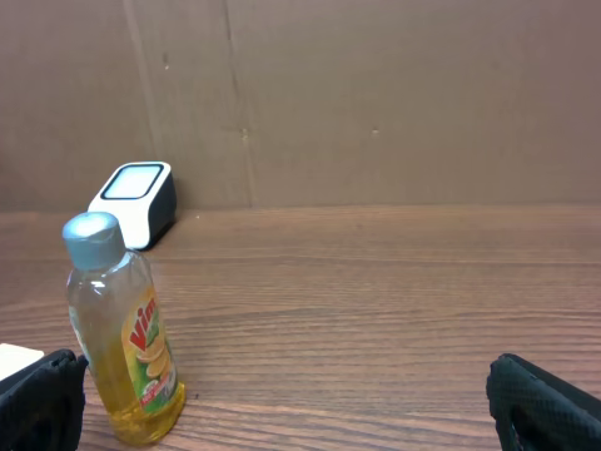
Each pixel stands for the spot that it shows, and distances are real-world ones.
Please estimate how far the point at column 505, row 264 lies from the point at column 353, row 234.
0.185m
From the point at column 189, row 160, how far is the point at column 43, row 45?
0.270m
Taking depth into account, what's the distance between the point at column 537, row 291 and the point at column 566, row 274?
0.049m
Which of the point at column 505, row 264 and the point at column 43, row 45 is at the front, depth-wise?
the point at column 505, row 264
